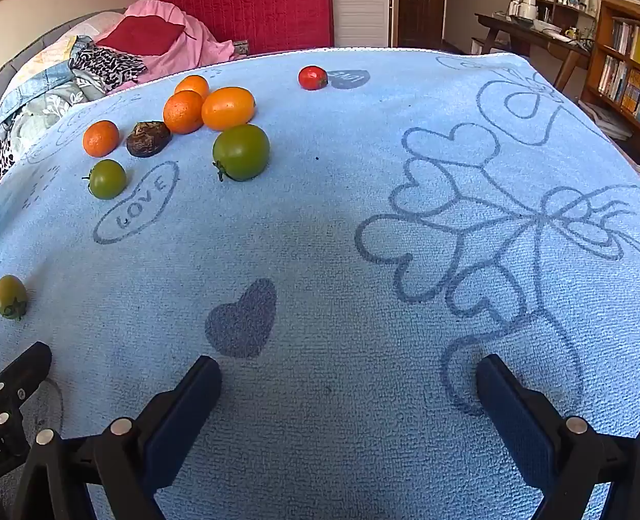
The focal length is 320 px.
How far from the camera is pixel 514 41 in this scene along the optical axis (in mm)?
1731

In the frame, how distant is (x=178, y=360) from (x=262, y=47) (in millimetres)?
3084

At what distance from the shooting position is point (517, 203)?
5.93 inches

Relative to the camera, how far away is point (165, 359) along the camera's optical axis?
118 millimetres

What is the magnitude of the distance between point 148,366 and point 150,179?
0.146 m

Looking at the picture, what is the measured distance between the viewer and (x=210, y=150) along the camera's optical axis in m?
0.217

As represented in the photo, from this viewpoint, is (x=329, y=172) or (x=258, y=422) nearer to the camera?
(x=258, y=422)

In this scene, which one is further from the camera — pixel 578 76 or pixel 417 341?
pixel 578 76

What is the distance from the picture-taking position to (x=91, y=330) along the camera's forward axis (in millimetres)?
128

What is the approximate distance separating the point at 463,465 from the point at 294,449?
0.188 ft

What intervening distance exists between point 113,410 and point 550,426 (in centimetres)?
15.6

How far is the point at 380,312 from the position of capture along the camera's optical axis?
12.2 centimetres

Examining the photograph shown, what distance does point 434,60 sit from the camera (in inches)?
13.02

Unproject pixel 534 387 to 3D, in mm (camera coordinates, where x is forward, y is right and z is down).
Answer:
(90, 78, 47)

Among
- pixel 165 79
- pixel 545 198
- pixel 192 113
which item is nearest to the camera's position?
pixel 545 198

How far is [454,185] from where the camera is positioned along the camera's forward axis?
0.543ft

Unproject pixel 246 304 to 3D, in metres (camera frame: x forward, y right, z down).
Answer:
(0.132, -0.031, 0.019)

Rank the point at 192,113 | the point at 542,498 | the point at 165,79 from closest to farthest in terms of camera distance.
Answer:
the point at 542,498, the point at 192,113, the point at 165,79

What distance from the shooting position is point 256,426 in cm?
9.9

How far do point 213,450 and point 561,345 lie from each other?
141 mm

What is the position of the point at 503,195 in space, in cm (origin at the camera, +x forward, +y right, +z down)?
(15.5, 10.3, -3.8)

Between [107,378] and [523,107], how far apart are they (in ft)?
1.222
